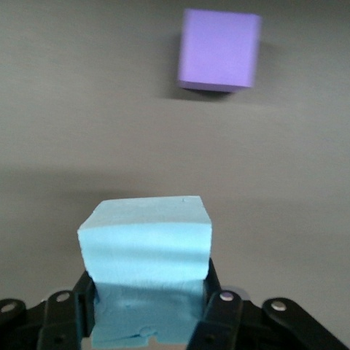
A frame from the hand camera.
Please determine how far apart the blue block at (147, 251) and the point at (16, 269) are. In centimeters, please. 30.0 centimeters.
How far from the camera would you say the blue block at (147, 251) is (centimeters)? 12.9 centimeters.
Estimate the true distance between the point at (200, 116) and the purple block at (217, 49). In centimeters, please. 8.1 centimeters.
